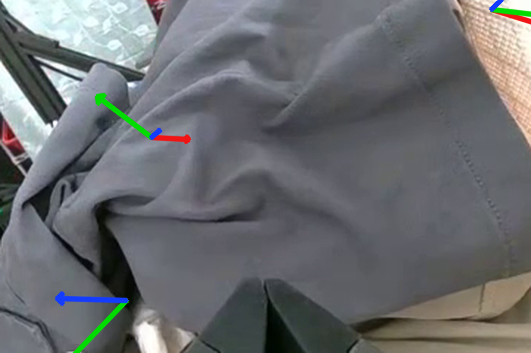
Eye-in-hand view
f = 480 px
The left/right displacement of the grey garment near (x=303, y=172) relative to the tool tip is 3 cm to the right.
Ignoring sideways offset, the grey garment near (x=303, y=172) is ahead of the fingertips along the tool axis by 13 cm.
